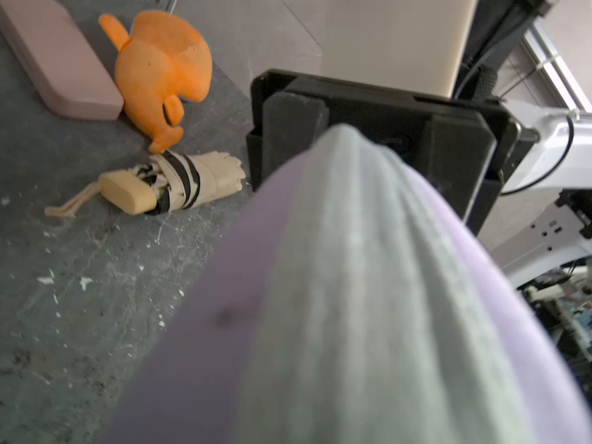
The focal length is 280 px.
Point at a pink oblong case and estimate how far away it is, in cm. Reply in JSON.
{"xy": [54, 60], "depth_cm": 30.5}
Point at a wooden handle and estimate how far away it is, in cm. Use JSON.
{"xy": [128, 193], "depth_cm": 27.6}
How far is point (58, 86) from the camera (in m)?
0.29
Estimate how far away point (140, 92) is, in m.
0.36
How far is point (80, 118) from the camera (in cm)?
32.4
